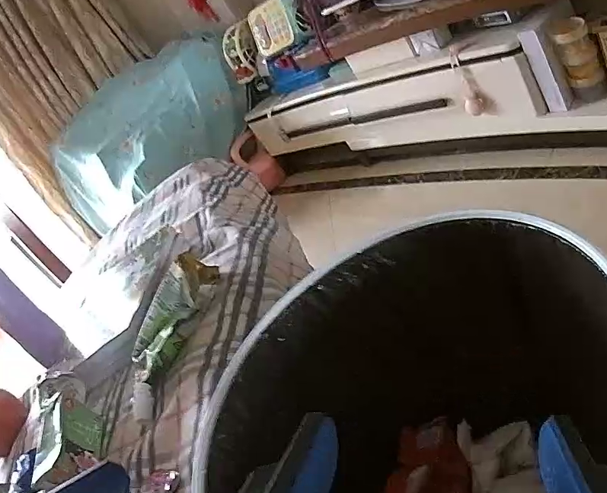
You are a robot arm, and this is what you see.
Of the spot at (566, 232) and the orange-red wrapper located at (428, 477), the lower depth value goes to the spot at (566, 232).
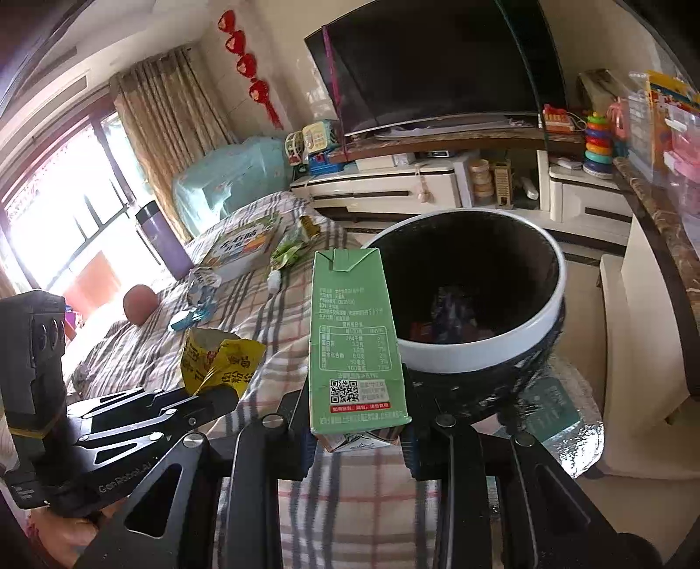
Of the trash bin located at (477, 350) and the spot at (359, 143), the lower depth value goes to the trash bin located at (477, 350).
